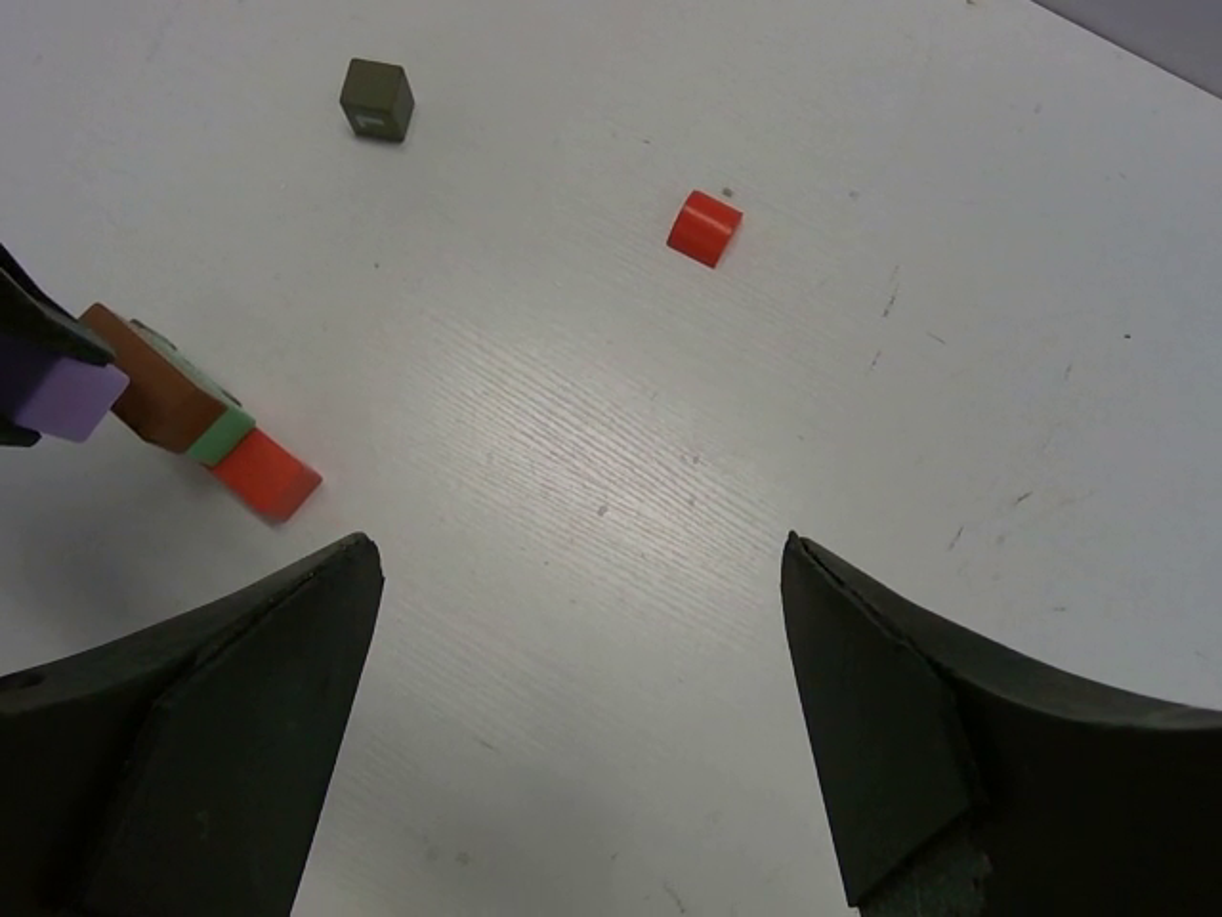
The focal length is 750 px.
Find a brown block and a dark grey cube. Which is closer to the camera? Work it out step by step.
Brown block: pixel (163, 405), depth: about 30.3 cm
Dark grey cube: pixel (379, 104), depth: about 40.1 cm
Comparison: 30.3 < 40.1
Closer to the camera: brown block
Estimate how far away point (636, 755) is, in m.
0.367
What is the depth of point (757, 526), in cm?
39.2
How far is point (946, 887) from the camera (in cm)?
7.9
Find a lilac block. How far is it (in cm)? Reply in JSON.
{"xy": [58, 396], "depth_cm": 25.4}
